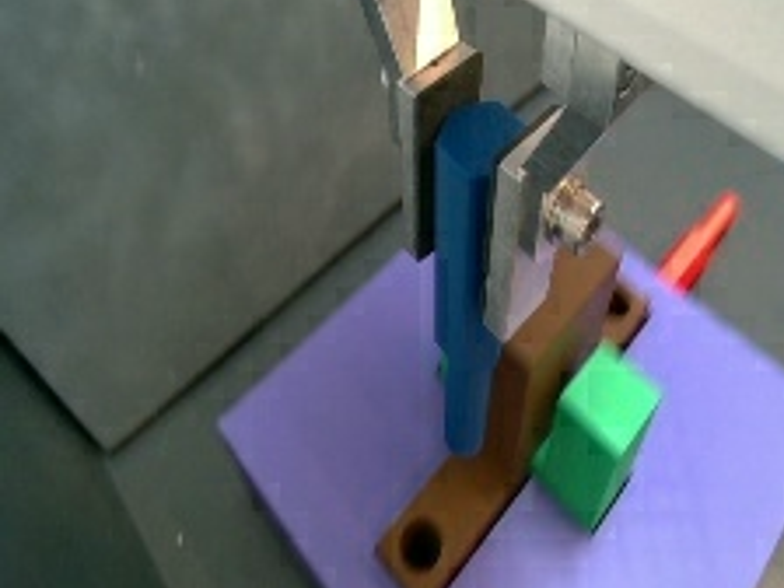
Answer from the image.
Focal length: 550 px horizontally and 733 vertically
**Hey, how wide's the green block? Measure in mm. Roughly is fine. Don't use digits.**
thirty-three millimetres

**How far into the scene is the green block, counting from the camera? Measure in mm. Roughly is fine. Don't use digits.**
two hundred twenty-one millimetres

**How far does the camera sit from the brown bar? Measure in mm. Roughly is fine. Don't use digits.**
two hundred sixteen millimetres

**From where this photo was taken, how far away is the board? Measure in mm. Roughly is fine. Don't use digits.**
two hundred seventy-seven millimetres

